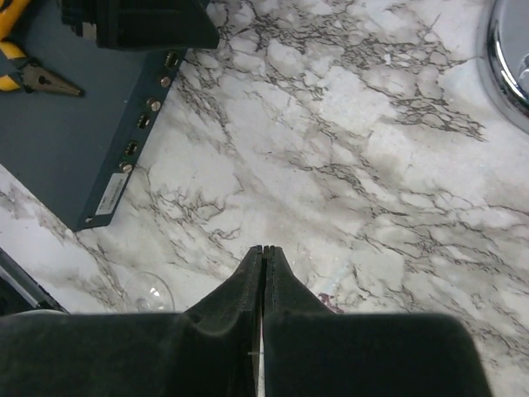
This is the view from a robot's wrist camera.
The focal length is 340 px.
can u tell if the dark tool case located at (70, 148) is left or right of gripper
left

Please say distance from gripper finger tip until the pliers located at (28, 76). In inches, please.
13.0 inches

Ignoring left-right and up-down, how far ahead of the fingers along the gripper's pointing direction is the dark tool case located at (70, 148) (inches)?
6.9 inches

